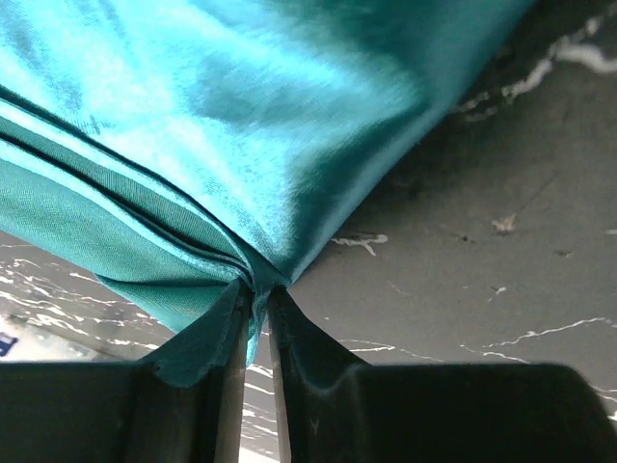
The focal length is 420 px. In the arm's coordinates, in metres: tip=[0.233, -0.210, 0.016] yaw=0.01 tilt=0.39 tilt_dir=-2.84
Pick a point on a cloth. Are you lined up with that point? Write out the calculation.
Cloth: at (168, 135)
Spot straight below the gripper: (257, 284)
Gap right in the image ~ -0.020 m
Gap up in the image ~ 0.065 m
Image right, in the arm's axes = (cos(yaw), sin(yaw)) = (cos(0.01), sin(0.01)) = (1.000, 0.010)
Image up, in the arm's axes = (-sin(yaw), cos(yaw)) = (-0.010, 1.000)
Move = gap right * image right + gap up * image up = -0.020 * (1.000, 0.010) + 0.065 * (-0.010, 1.000) = (-0.021, 0.065) m
Goal = tip + move = (0.233, -0.210) + (-0.021, 0.065) = (0.212, -0.145) m
Length of the move = sqrt((-0.021)**2 + 0.065**2) = 0.068 m
Lined up (within 0.02 m)? 0.068 >= 0.02, so no
